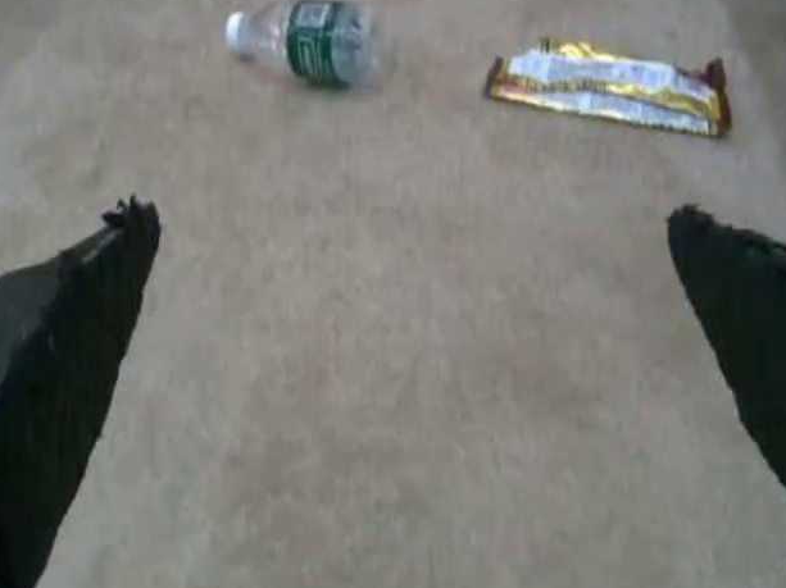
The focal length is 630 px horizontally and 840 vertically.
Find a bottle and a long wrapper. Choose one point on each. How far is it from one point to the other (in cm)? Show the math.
Bottle: at (318, 39), depth ~ 58.0 cm
Long wrapper: at (569, 77), depth ~ 56.7 cm
Difference in the image plane ~ 23.1 cm
Depth difference = 58.0 - 56.7 = 1.3 cm
Straight-line distance = sqrt(difference in the image plane**2 + depth difference**2) = sqrt(23.1**2 + 1.3**2) = 23.1 cm
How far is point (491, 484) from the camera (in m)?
0.36
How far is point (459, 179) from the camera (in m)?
0.52
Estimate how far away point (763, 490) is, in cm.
34.0
